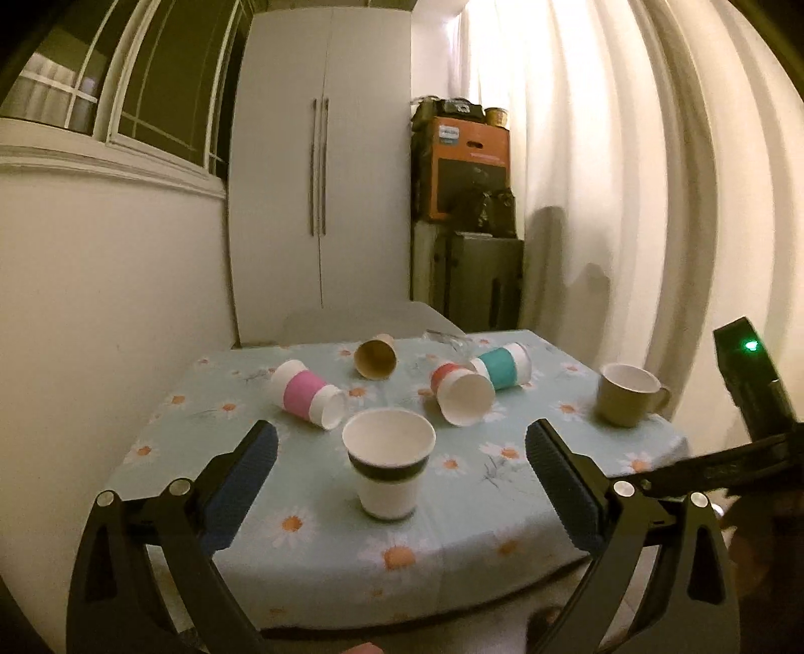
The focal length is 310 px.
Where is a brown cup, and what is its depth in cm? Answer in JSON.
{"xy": [376, 356], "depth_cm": 52.6}
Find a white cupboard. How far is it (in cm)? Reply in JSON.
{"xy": [321, 171], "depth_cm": 143.7}
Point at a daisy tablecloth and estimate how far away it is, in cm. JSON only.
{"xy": [502, 508], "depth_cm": 26.0}
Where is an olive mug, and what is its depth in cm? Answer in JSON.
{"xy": [625, 395], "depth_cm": 33.9}
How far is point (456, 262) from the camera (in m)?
1.288
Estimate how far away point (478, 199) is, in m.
1.229
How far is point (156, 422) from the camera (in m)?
0.345
